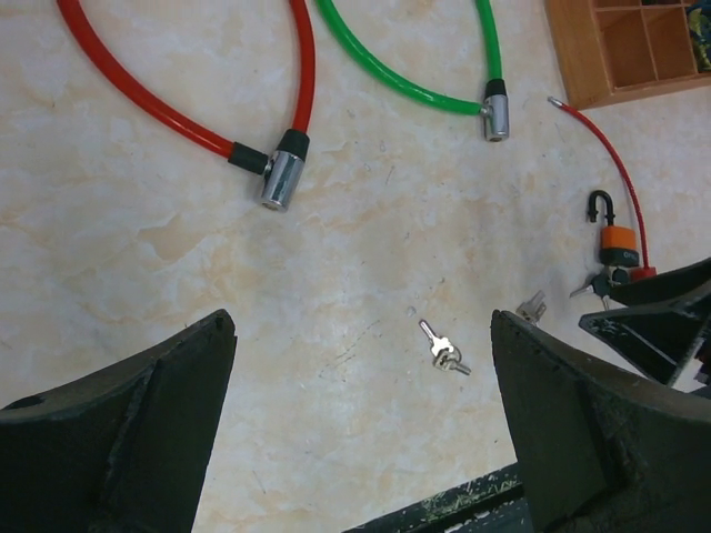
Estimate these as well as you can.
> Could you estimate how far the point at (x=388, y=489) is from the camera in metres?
0.362 m
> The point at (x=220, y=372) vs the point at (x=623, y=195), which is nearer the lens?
the point at (x=220, y=372)
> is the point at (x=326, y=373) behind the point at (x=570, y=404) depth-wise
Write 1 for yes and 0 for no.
1
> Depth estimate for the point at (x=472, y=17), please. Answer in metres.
0.431 m
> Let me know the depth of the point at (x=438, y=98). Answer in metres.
0.389 m
